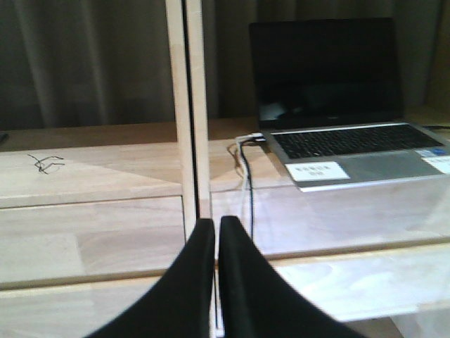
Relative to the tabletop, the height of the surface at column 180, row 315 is 200 mm.
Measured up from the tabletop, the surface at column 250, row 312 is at 200 mm.
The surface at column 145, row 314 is 198 mm above the tabletop.
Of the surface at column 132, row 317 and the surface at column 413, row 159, the surface at column 413, row 159 is lower.
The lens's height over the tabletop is 252 mm.
